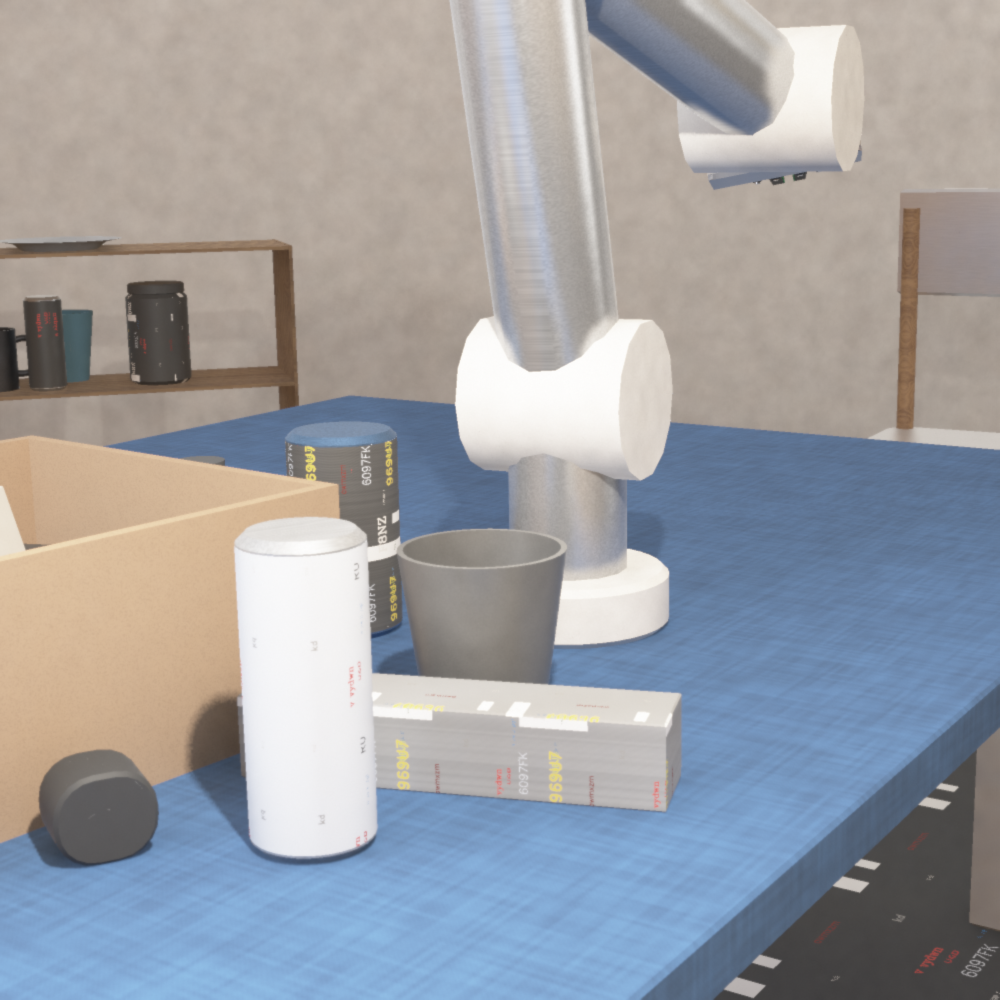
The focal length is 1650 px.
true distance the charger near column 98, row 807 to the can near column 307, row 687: 101mm.
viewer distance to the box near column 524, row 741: 723mm.
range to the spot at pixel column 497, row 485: 1421mm.
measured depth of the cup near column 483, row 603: 777mm.
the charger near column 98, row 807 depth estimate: 665mm.
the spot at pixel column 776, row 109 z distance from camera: 1037mm.
